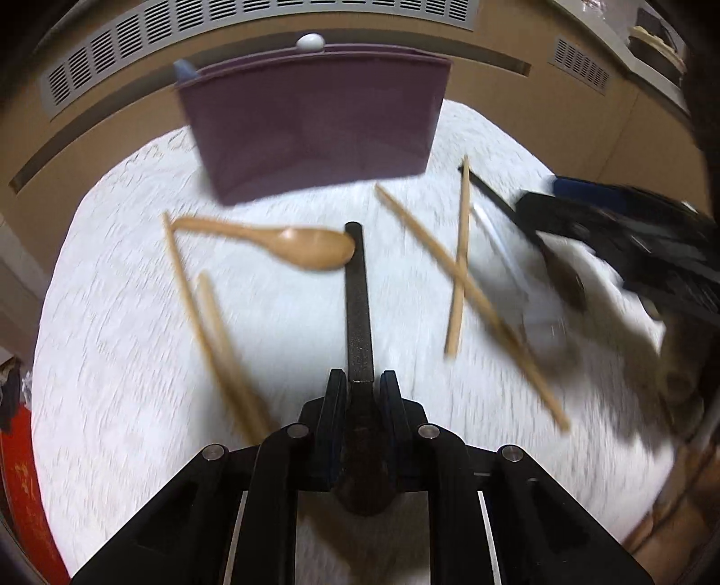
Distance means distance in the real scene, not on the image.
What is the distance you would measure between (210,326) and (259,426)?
0.06 meters

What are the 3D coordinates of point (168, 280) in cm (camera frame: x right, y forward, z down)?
(-12.2, 14.5, -1.5)

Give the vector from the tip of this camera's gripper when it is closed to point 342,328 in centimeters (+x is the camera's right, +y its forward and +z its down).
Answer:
(-0.8, 0.4, -2.3)

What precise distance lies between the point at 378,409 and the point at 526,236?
0.542ft

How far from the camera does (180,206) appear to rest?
0.18m

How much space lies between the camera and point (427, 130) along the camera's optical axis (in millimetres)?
168

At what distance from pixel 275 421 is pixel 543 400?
13.4 centimetres

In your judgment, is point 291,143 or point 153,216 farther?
point 153,216

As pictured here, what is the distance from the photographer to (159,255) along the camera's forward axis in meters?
0.15

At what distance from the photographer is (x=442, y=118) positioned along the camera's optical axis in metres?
0.28

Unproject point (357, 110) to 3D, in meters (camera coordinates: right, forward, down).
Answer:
(-0.002, 0.144, -0.122)

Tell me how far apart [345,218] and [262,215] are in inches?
2.25

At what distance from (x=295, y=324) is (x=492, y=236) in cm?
14.1

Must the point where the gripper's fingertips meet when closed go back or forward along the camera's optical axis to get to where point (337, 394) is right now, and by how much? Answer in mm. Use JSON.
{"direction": "back", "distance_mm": 34}

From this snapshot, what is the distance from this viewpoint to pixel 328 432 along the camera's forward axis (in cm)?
7.6

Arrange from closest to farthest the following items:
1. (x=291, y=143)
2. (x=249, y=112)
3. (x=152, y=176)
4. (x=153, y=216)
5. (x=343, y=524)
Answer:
(x=343, y=524)
(x=249, y=112)
(x=291, y=143)
(x=153, y=216)
(x=152, y=176)

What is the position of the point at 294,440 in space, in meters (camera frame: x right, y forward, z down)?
(-0.019, 0.070, 0.039)

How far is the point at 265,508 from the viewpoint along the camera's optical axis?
46mm

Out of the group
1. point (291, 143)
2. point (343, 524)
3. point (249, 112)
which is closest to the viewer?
point (343, 524)

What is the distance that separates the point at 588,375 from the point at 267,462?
6.93 inches

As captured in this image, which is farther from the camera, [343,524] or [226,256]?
[226,256]

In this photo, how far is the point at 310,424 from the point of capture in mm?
82

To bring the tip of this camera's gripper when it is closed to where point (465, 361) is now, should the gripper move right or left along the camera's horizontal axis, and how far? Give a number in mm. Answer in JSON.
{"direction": "right", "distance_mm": 52}

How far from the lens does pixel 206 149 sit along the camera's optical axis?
0.443ft

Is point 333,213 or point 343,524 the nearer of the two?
point 343,524

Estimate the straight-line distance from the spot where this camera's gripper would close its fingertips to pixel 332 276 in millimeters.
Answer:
55

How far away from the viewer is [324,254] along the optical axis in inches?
5.75
